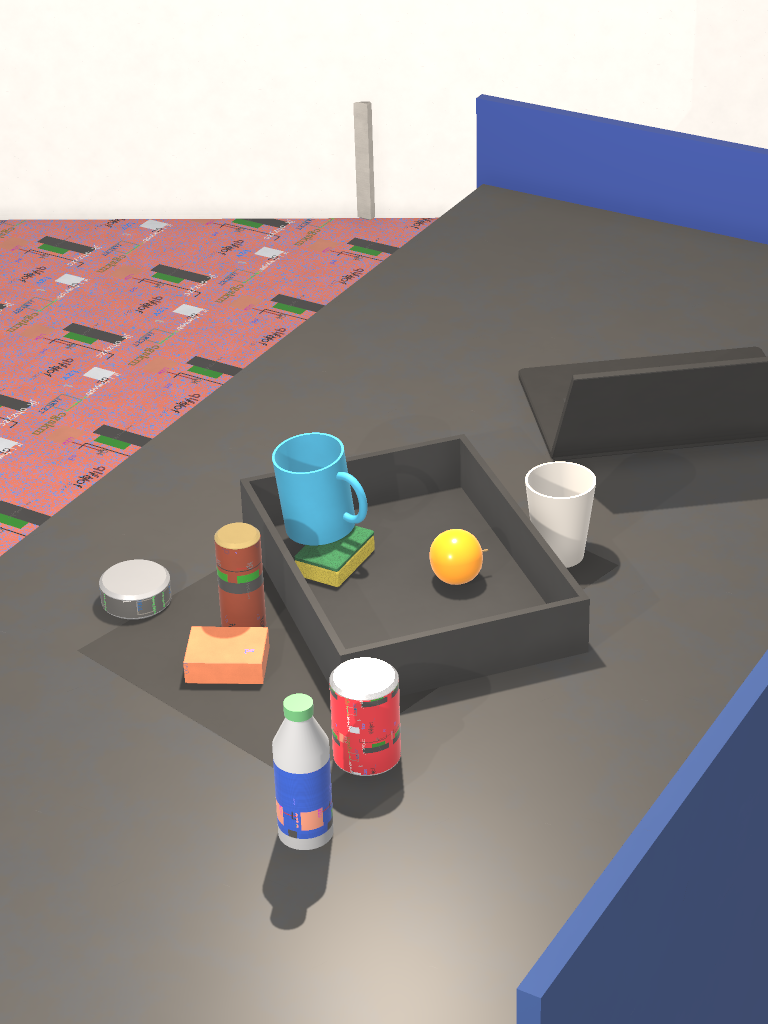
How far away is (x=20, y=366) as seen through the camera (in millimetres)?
5109

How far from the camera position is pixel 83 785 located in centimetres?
239.0

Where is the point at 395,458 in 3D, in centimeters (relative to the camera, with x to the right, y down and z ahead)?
(1.5, -6.8, 282.2)

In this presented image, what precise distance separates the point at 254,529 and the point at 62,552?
334 mm

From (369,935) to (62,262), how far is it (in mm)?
3628

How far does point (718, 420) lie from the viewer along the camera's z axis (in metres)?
2.891

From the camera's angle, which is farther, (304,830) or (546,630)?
(546,630)

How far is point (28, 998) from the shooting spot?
2122 millimetres

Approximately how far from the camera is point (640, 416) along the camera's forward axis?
9.344 feet

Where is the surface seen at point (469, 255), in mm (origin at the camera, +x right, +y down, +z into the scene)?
(133, -400, 3460)

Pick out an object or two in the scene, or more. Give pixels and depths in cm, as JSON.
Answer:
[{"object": "cup", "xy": [561, 506], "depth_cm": 265.6}]

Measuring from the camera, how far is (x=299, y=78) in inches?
218.19

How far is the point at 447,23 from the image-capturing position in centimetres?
544.7

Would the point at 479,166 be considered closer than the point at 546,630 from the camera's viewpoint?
No

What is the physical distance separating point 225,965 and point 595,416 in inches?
38.47

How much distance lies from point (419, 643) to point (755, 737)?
0.617 metres

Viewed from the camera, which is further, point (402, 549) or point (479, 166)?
point (479, 166)

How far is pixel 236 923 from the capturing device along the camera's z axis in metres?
2.202
